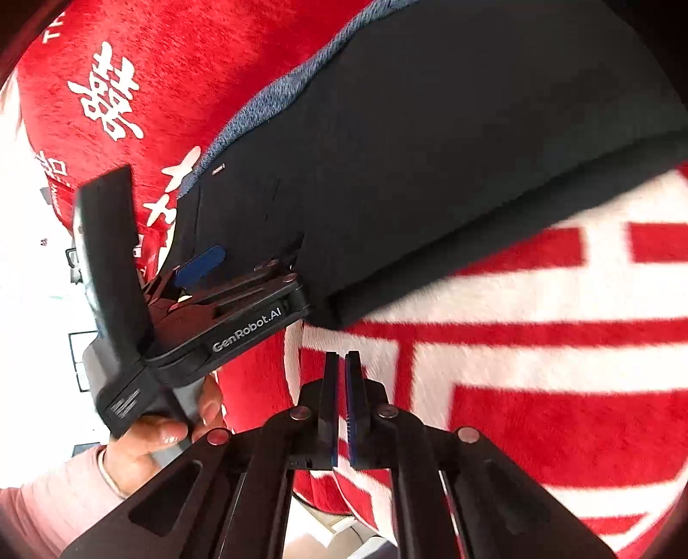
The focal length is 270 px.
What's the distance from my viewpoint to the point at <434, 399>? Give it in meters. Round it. Around 0.11 meters.
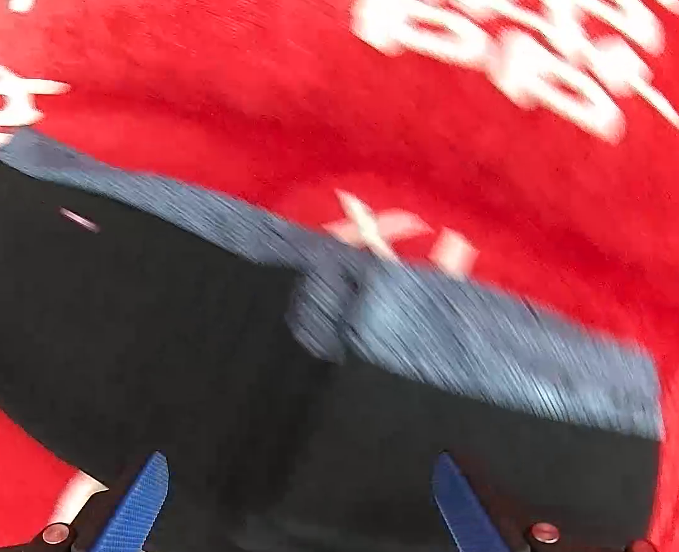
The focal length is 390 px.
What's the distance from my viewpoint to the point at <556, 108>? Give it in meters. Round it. Around 0.16 meters.
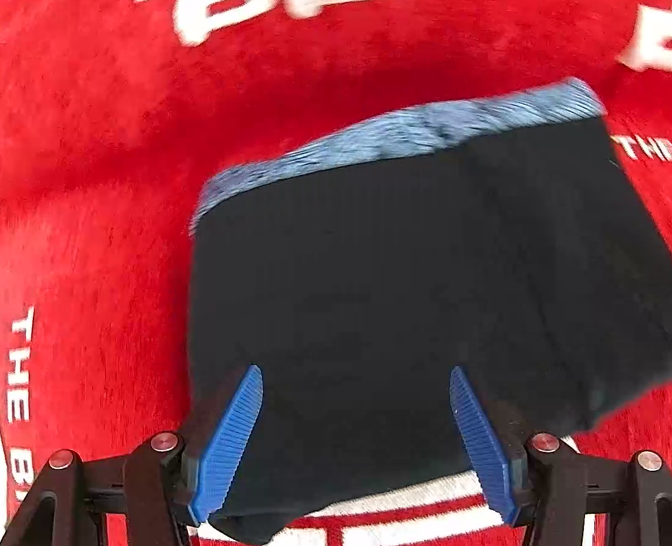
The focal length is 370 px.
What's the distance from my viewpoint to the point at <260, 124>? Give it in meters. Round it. Around 0.30 meters.
